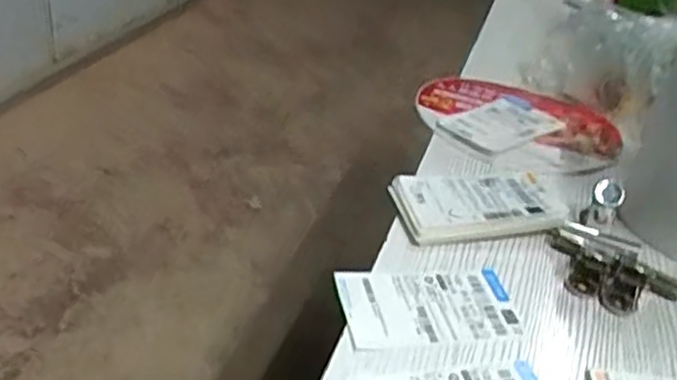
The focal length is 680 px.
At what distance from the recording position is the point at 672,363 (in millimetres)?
472

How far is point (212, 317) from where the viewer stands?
1.26 metres

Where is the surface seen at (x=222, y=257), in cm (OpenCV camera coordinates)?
(-26.9, 15.8, 157.4)

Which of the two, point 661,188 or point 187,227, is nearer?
point 661,188

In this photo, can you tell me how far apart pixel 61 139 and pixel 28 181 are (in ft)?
0.56

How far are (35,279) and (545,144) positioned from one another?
42.53 inches

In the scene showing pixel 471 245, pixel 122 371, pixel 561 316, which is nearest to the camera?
pixel 561 316

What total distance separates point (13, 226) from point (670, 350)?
4.674ft

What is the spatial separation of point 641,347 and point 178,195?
1.34 meters

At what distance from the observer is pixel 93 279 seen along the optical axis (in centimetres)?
136.8

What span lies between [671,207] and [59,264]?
1.22 meters

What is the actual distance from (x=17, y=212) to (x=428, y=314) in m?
1.34

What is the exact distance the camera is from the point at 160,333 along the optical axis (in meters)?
1.23

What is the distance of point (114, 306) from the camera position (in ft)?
4.18

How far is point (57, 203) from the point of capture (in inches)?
62.32

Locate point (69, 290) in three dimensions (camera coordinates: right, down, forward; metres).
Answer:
(-0.537, 0.202, 1.354)

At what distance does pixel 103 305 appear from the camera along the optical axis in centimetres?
128.0

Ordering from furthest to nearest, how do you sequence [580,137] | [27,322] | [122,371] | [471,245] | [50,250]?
[50,250], [27,322], [122,371], [580,137], [471,245]

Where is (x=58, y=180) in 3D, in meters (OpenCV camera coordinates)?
(-0.678, -0.024, 1.640)

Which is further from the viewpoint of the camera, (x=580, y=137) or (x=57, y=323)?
(x=57, y=323)

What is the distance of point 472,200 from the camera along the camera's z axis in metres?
0.60

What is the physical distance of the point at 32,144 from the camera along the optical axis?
5.664 ft

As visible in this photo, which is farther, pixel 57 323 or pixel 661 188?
pixel 57 323
